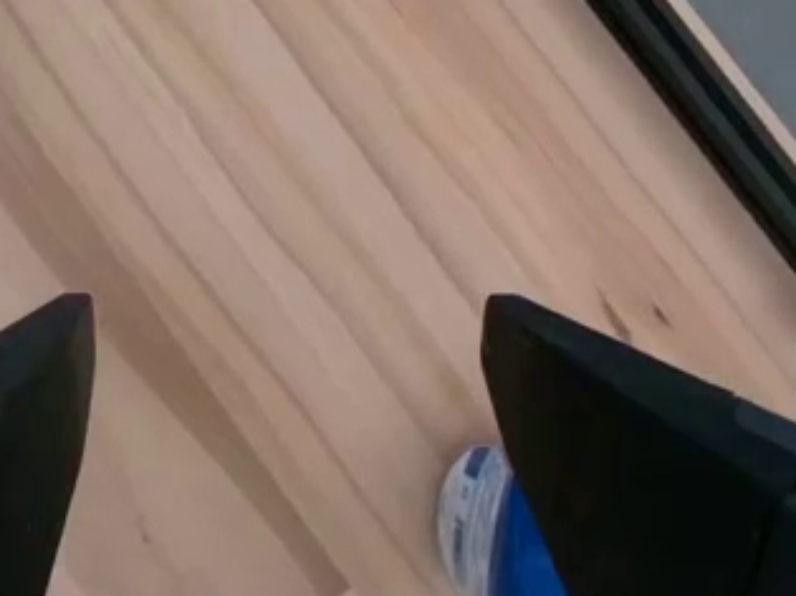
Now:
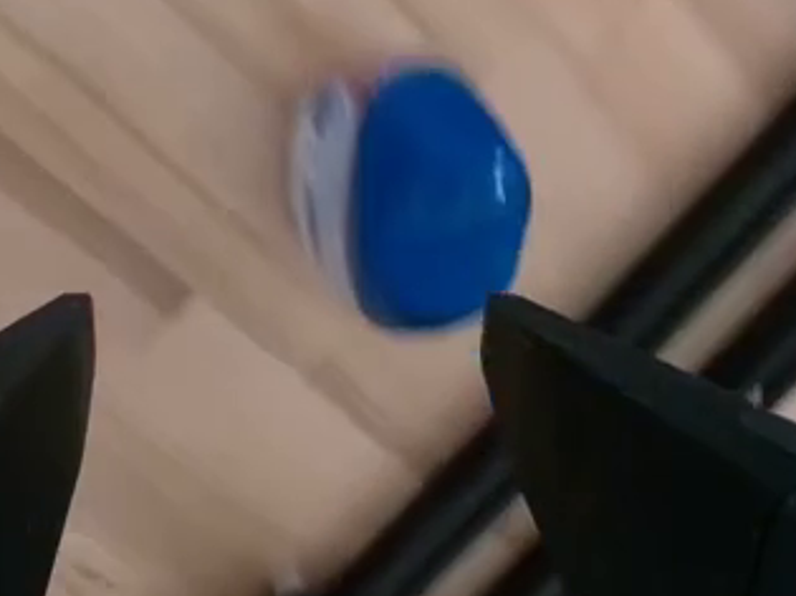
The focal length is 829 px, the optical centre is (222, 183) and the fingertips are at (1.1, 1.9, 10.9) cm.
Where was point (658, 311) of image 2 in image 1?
out of view
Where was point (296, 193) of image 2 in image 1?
[444, 529]
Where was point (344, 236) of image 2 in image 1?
[492, 564]
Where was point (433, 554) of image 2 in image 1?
out of view
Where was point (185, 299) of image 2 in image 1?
[343, 592]
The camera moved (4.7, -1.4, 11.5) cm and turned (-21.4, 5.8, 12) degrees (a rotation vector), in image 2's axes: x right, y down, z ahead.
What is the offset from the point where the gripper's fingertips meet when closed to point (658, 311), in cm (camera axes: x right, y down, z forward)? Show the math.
Same point in image 1: out of view, so can't triangulate
Estimated depth ≈ 29.7 cm
Right of the camera ≈ 15.8 cm
Down from the camera ≈ 4.6 cm
Offset = (right, down, depth) − fingertips = (15.8, 4.6, 29.7) − (1.1, 1.9, 10.9) = (14.7, 2.7, 18.8) cm
Between the fingers? no
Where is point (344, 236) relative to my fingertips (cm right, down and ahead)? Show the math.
Same point in image 1: (492, 564)
Lens distortion: small
Corrected for the turn = (492, 564) rotated by (21.4, -5.8, -12) degrees = (419, 179)
Parallax in x = 419 − 344 = 75 px
Pixels from centre = 419 − 222 = 197 px
Depth = (focal length × move right − pixels from centre × move ahead) / parallax = (829 × 4.7 − 197 × 11.5) / 75 = (3896.3 − 2265.5) / 75 = 1630.8 / 75 = 21.7 cm
Right of the camera = (x − centre x) × depth / focal length = (344 − 222) × 21.7 / 829 = 3.2 cm
Down from the camera = (y − centre y) × depth / focal length = (236 − 183) × 21.7 / 829 = 1.4 cm
Offset = (right, down, depth) − fingertips = (3.2, 1.4, 21.7) − (1.1, 1.9, 10.9) = (2.1, -0.5, 10.8) cm
Between the fingers? no
